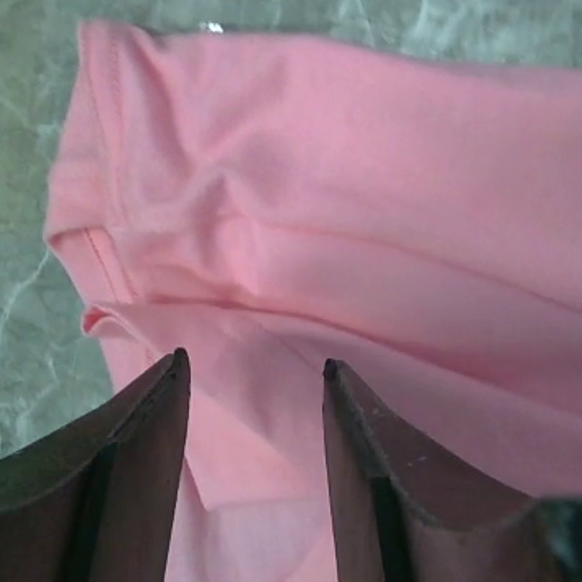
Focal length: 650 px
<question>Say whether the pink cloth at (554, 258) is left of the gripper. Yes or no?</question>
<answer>no</answer>
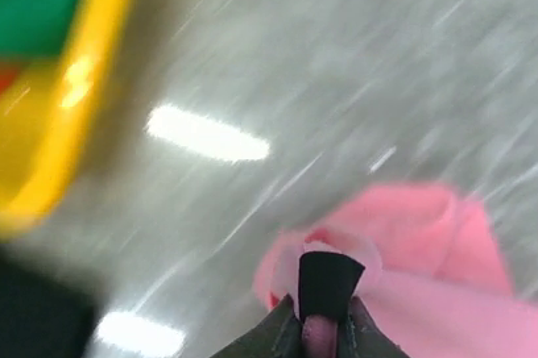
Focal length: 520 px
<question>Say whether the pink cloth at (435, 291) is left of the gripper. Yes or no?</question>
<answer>no</answer>
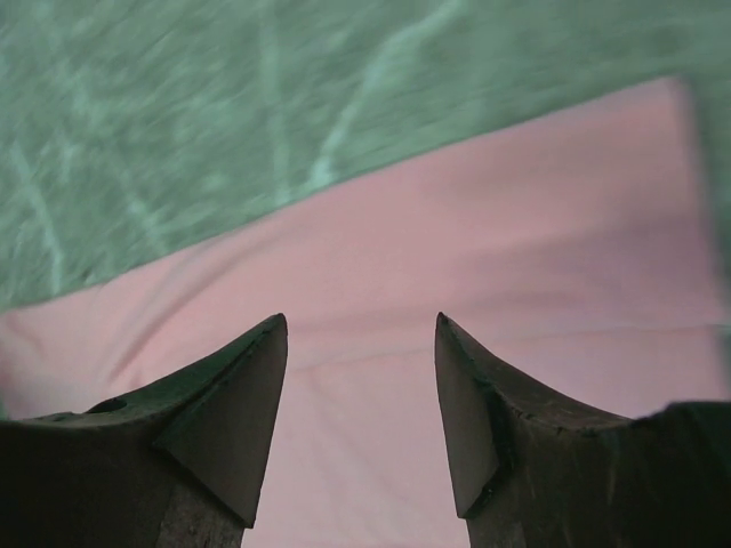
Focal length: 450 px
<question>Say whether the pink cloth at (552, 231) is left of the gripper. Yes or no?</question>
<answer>no</answer>
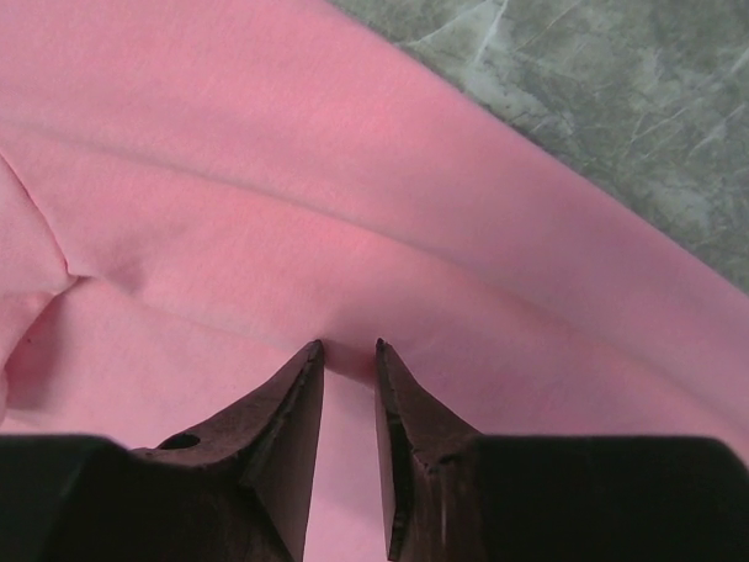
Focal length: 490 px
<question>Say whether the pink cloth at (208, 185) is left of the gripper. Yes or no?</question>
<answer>yes</answer>
